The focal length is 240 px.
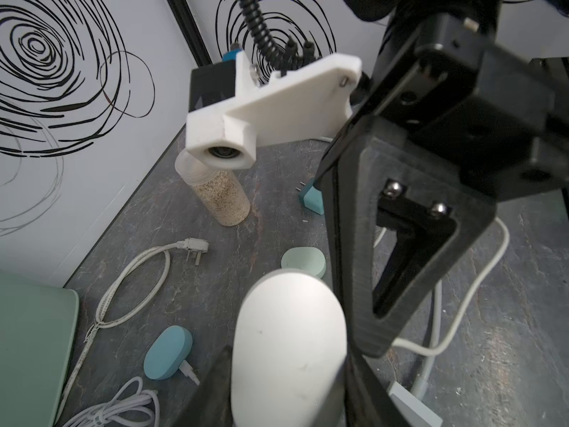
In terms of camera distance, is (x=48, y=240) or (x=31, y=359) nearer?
(x=31, y=359)

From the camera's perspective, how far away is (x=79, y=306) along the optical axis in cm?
37.0

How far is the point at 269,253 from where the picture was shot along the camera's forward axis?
359 millimetres

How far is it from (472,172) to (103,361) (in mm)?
457

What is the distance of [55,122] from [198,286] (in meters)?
0.372

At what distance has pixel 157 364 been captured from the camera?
28.9cm

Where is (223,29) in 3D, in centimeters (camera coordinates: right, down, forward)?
(-15.1, -42.5, 59.6)

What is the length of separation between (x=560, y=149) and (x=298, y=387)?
0.121m

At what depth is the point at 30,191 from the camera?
1.332 ft

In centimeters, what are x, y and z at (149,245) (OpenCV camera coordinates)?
(-24.0, 5.4, 42.9)

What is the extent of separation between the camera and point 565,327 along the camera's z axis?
0.232 m

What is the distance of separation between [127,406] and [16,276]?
0.727 ft

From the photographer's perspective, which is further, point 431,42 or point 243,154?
point 243,154

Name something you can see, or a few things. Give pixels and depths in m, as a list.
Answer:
- blue case [168,353]: 0.293 m
- jar [222,196]: 0.352 m
- green case [303,260]: 0.313 m

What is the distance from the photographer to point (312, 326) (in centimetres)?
8.1

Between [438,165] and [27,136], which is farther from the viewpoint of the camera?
[27,136]

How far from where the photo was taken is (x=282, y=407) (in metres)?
0.078

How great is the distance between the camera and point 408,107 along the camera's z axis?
3.75 inches
